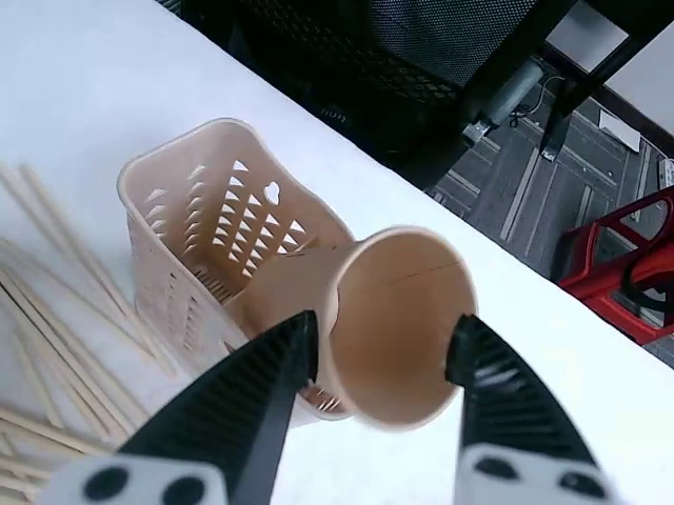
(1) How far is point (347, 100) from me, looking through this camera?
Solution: 0.741 m
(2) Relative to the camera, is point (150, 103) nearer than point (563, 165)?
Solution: yes
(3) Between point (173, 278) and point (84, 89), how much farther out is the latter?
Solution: 0.175 m
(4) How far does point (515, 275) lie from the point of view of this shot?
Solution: 0.468 m
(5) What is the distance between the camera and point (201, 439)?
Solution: 0.084 m
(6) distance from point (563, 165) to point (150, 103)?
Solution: 1.622 m
